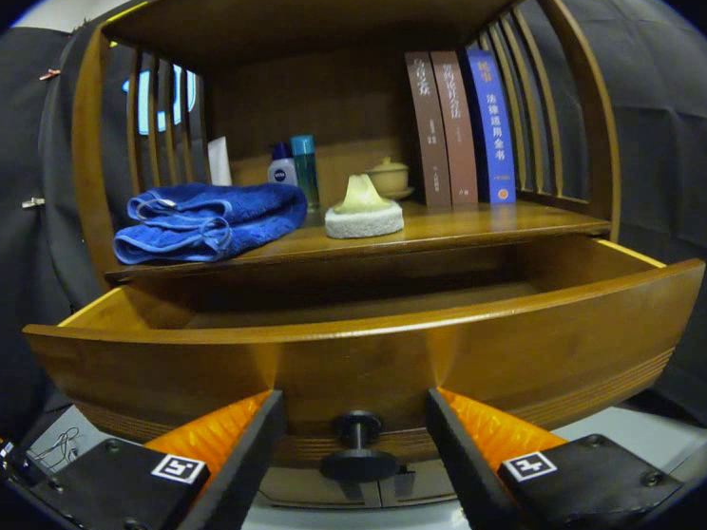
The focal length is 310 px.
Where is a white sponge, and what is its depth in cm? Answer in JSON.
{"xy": [347, 225], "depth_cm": 26.8}
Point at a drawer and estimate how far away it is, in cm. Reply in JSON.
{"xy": [533, 325], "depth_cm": 12.9}
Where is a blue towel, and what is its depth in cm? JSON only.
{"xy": [203, 223], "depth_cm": 25.3}
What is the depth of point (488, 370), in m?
0.14
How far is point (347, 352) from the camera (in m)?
0.13
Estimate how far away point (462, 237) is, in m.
0.24
